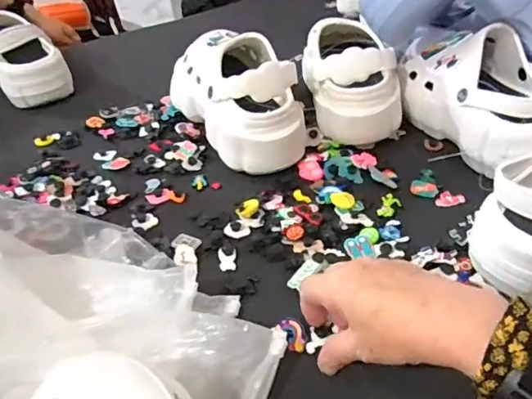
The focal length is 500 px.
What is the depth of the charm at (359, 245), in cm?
46.4
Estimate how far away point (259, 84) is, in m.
0.565
